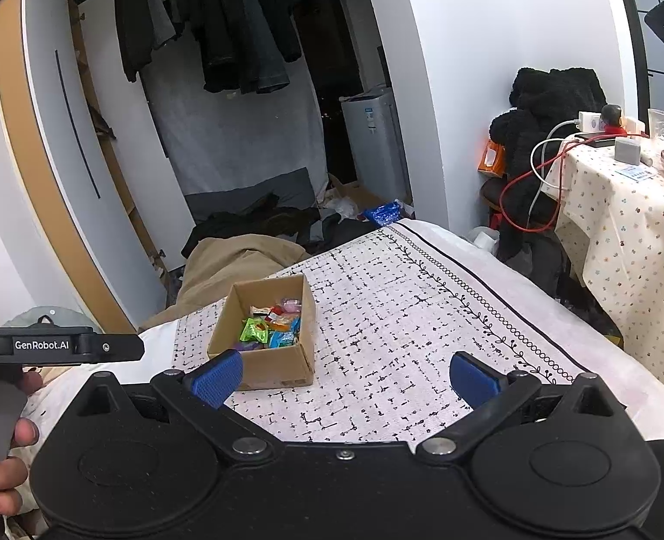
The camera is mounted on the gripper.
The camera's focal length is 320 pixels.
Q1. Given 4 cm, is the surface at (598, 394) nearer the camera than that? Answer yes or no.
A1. no

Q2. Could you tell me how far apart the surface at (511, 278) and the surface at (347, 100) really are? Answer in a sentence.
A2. The 3D distance between the surface at (511, 278) and the surface at (347, 100) comes to 157.7 cm.

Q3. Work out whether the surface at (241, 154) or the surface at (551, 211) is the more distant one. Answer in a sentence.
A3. Given the surface at (241, 154) and the surface at (551, 211), the farther one from the lens is the surface at (241, 154).

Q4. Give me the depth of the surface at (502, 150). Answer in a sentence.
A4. The distance from the camera to the surface at (502, 150) is 100.7 cm.

